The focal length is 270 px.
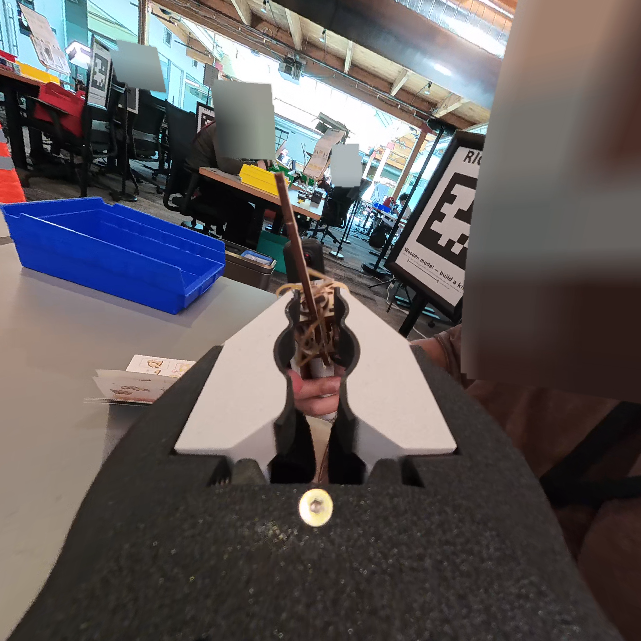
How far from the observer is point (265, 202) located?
1.664m

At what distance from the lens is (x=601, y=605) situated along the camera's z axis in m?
0.183

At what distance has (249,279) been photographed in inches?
64.70

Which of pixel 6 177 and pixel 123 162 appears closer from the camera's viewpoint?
pixel 6 177

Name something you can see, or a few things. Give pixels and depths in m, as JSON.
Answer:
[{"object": "grey table", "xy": [51, 347], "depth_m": 0.356}, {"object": "blue bin", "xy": [104, 250], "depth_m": 0.436}, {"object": "instruction booklet", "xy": [139, 381], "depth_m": 0.275}]

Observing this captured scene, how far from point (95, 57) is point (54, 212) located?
156.0cm

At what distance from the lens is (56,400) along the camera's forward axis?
0.990 ft

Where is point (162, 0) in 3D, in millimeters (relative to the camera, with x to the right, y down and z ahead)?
(-2920, -5916, 4967)

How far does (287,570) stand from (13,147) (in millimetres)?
3997

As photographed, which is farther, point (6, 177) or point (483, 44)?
point (483, 44)

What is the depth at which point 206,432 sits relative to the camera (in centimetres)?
6.7

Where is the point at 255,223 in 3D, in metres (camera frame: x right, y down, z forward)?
(-0.422, -0.632, 1.747)

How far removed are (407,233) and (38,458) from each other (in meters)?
0.697

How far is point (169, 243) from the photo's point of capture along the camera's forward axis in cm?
63.0

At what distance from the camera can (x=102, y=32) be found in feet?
14.697

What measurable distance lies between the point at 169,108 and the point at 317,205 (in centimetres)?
111.8

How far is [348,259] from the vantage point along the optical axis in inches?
166.26

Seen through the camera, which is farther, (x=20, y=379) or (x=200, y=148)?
(x=200, y=148)
